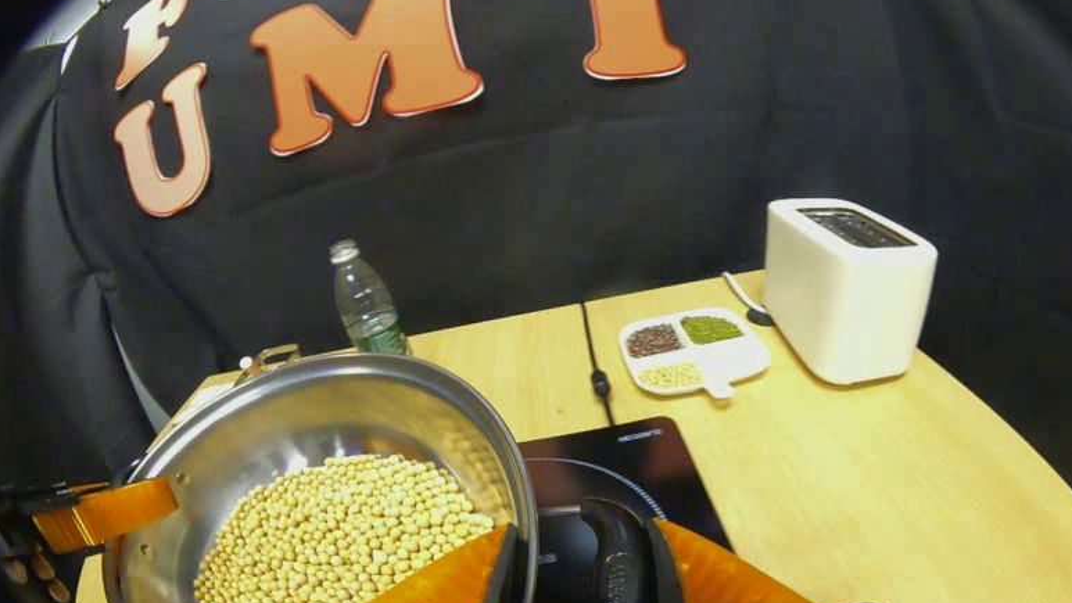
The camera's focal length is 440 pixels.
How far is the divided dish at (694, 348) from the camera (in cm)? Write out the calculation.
Physical size: about 16.7 cm
Opposite edges: (626, 367), (765, 345)
Apparent size = sqrt((765 - 626)^2 + (367 - 345)^2) = 141 px
Depth = focal length * physical size / apparent size = 440 * 16.7 / 141 = 52.1 cm
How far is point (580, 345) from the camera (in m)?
0.60
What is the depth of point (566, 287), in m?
0.77
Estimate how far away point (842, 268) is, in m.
0.34
